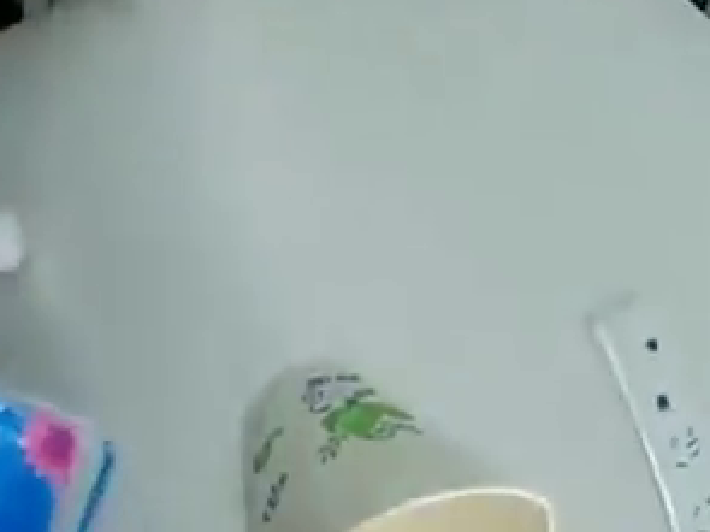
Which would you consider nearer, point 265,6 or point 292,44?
point 292,44

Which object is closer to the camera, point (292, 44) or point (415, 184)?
point (415, 184)

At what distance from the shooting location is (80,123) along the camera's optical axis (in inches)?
11.99

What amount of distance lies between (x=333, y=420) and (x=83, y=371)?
154mm

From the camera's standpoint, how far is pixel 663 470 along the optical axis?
0.224 m

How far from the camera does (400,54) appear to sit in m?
0.371

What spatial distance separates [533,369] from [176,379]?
0.572ft

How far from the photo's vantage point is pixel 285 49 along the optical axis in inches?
14.21

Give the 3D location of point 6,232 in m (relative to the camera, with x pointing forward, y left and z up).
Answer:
(0.208, 0.168, 0.023)

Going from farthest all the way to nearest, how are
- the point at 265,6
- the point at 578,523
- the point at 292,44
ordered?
1. the point at 265,6
2. the point at 292,44
3. the point at 578,523

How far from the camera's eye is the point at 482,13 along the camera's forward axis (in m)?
0.431

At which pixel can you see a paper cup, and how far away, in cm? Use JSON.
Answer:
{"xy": [383, 509], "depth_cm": 8.5}

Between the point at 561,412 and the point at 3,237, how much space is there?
29.0 centimetres

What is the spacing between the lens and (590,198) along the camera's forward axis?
31.4cm

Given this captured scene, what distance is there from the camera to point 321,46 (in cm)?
36.6

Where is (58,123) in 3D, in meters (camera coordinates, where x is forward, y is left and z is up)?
(0.304, 0.198, 0.108)

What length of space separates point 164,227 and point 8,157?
14.3 cm

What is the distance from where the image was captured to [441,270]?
26.7 centimetres
